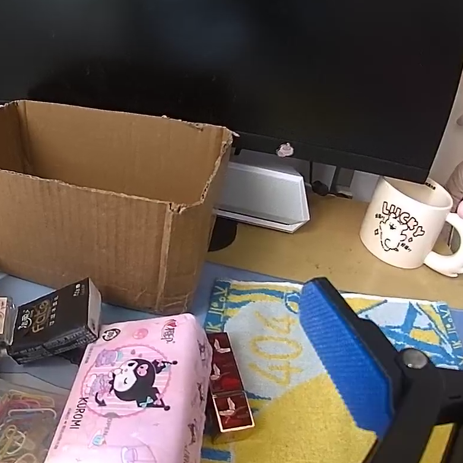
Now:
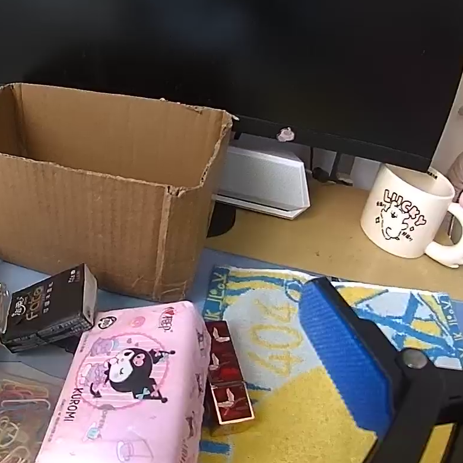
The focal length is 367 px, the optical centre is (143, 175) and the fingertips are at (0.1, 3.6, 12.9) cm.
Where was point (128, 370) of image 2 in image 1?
[132, 380]
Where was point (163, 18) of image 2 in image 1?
[164, 34]
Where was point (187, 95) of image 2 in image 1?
[188, 109]
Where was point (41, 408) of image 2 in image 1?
[47, 417]
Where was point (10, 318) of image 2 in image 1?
[16, 330]
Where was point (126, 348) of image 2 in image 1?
[130, 359]
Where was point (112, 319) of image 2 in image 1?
[116, 331]
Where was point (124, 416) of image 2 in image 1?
[128, 423]
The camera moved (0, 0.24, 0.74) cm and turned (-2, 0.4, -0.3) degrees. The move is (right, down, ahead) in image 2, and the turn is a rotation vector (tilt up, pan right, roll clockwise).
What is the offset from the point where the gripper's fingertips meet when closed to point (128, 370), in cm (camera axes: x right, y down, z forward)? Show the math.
In image 1: (132, 380)
Lens distortion: too large to triangulate
Estimated depth ≈ 16.1 cm
Right of the camera ≈ -0.7 cm
Down from the camera ≈ 9.5 cm
From the fingertips = (right, down, depth) - fingertips = (-0.7, 9.5, 16.1) - (0.1, 3.6, 12.9) = (-0.8, 5.9, 3.2) cm
Between the fingers? no
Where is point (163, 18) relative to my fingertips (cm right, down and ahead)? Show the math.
In image 1: (164, 34)
Lens distortion: too large to triangulate
Estimated depth ≈ 30.7 cm
Right of the camera ≈ 1.8 cm
Down from the camera ≈ -14.1 cm
From the fingertips = (right, down, depth) - fingertips = (1.8, -14.1, 30.7) - (0.1, 3.6, 12.9) = (1.7, -17.7, 17.8) cm
Between the fingers? no
